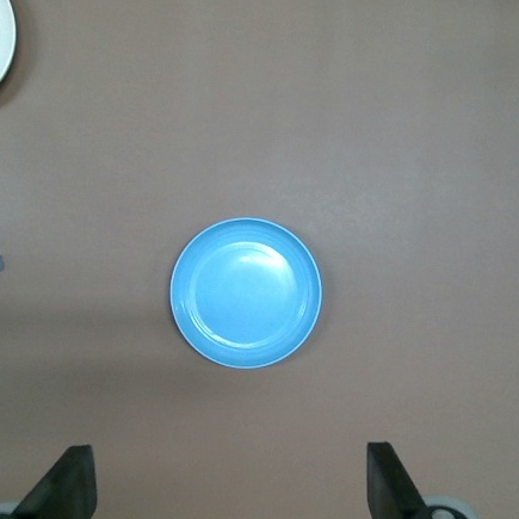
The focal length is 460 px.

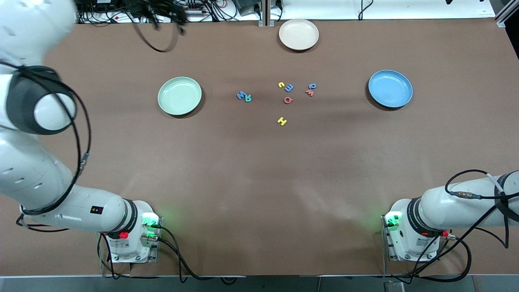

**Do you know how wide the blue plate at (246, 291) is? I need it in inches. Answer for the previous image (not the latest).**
7.8 inches

